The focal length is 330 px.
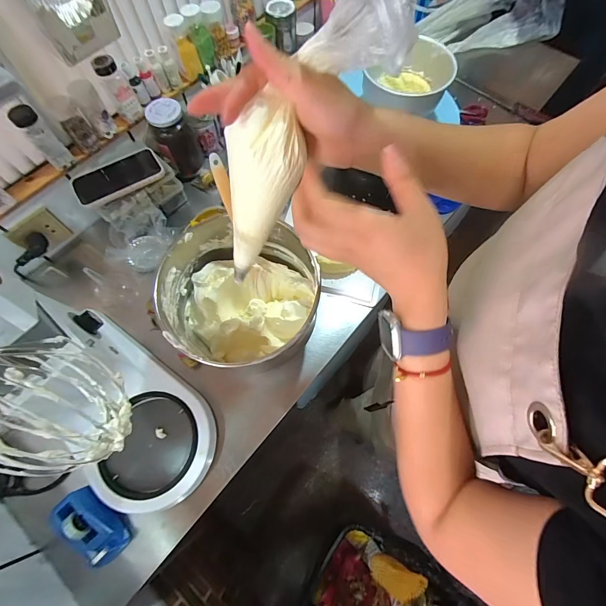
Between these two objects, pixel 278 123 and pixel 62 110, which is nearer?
pixel 278 123

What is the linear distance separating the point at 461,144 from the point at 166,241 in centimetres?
60.6

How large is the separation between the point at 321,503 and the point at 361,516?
0.495ft

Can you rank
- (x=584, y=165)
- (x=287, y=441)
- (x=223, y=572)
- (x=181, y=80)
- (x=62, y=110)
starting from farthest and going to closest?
(x=287, y=441), (x=223, y=572), (x=181, y=80), (x=62, y=110), (x=584, y=165)

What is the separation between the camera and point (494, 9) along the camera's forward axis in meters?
0.93

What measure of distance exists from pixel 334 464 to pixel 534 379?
1.21 m

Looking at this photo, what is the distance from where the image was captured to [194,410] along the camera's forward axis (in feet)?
1.91

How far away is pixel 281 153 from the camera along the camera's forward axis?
11.19 inches

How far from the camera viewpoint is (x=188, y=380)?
624mm

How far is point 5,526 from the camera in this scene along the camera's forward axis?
1.739 feet

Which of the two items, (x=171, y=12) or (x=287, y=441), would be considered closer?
(x=171, y=12)

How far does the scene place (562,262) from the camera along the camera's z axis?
19.0cm

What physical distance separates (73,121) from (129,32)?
0.19 meters

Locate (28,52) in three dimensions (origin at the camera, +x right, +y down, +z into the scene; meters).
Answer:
(-0.430, -0.391, 0.532)

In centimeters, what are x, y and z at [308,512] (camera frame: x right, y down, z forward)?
(1.9, 76.0, 117.3)

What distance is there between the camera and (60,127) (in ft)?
2.01

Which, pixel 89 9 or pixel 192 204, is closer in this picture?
pixel 89 9

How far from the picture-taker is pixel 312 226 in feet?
0.92

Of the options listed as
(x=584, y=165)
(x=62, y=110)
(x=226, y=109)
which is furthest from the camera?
(x=62, y=110)

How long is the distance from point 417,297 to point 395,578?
0.82m

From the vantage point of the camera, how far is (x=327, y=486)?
1.24 meters

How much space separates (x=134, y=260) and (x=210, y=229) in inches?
10.86

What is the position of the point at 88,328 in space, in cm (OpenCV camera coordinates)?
(-36.2, 4.4, 56.1)
